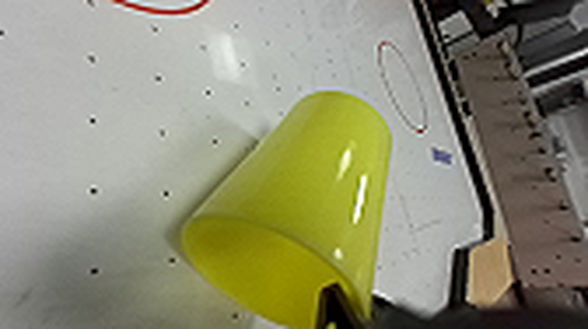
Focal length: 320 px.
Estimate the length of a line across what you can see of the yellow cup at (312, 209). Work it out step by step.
True size: about 6.7 cm
Edge pixels: (209, 196), (379, 218)
Size in pixels = sqrt((379 - 209)^2 + (218 - 196)^2) = 171 px
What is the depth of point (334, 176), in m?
0.121
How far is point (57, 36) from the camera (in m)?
0.111
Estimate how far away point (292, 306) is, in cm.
14.2
